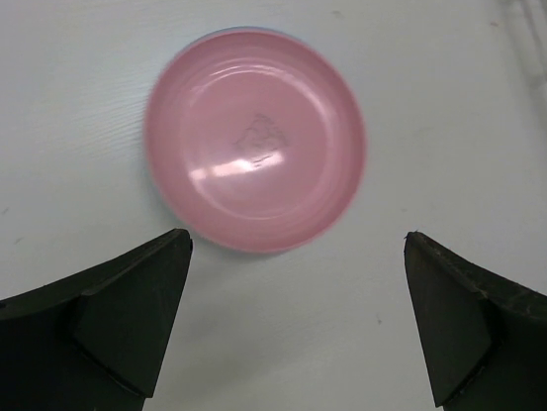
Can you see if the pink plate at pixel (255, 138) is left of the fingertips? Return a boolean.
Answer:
True
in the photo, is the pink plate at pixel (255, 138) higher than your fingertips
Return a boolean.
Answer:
True.
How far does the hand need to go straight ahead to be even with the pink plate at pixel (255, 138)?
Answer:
196 mm along the approach axis.
